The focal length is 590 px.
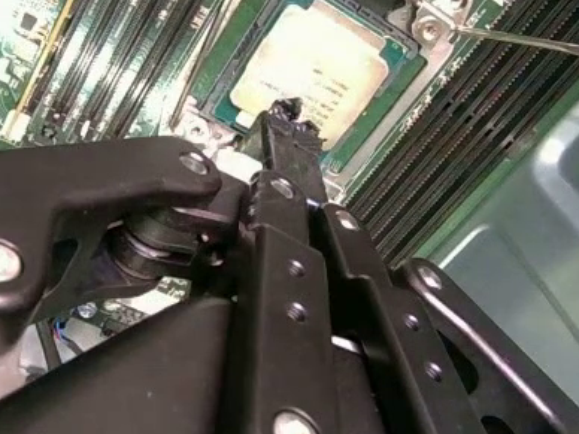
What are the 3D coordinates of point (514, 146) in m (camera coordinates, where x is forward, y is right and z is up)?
(0.227, 0.083, 0.027)

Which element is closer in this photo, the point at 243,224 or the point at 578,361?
the point at 243,224

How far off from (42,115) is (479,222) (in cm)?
16.9

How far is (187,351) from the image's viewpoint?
0.076m

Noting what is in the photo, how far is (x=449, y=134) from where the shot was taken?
0.714 feet

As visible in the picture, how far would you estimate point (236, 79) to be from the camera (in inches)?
7.63

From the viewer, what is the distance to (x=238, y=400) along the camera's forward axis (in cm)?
6.7

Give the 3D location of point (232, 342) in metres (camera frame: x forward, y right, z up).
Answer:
(0.080, -0.008, -0.017)

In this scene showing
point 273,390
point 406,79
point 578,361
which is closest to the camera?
point 273,390

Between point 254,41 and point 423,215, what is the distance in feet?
0.324

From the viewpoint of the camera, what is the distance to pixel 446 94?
20.9 cm

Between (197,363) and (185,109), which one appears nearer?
(197,363)

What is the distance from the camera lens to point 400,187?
22.9 centimetres

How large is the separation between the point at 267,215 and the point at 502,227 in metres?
0.144

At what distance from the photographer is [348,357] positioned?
9.5 centimetres

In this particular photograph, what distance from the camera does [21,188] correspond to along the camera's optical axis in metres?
0.080

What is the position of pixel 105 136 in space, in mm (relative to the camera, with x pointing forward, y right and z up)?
(200, -64, 28)

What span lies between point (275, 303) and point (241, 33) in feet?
0.421

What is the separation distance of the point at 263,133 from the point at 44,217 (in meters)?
0.084

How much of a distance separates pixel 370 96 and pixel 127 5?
85 mm

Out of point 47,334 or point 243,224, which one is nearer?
point 243,224

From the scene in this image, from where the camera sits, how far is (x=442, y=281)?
126mm

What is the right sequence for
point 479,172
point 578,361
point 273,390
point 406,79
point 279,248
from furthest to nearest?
point 479,172
point 406,79
point 578,361
point 279,248
point 273,390
